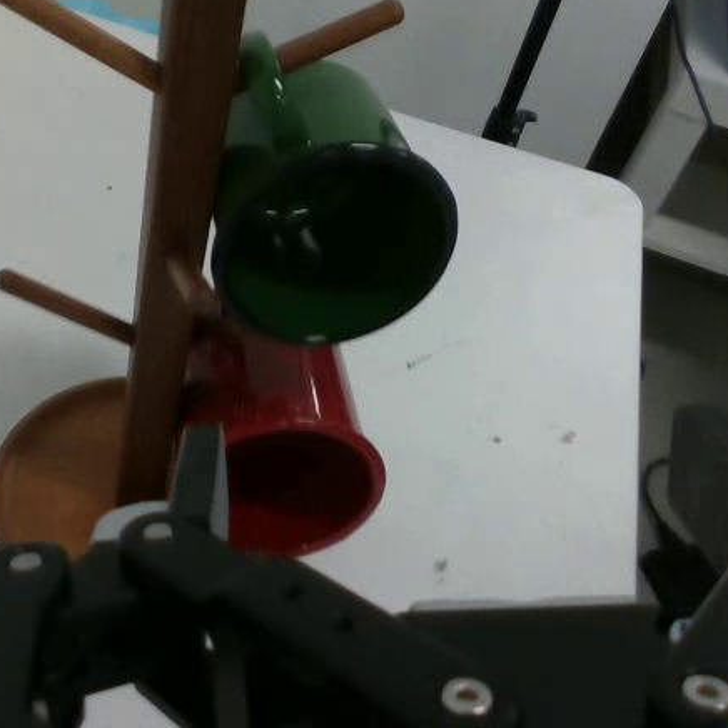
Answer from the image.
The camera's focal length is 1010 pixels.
Query: If the wooden peg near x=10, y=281 were shoved straight toward the dark green mug, which way would it slide in the camera's view, right or left?
Result: right
Query: In a Ken Burns effect going from the wooden peg to the dark green mug, does the view drift right or left?
Result: right
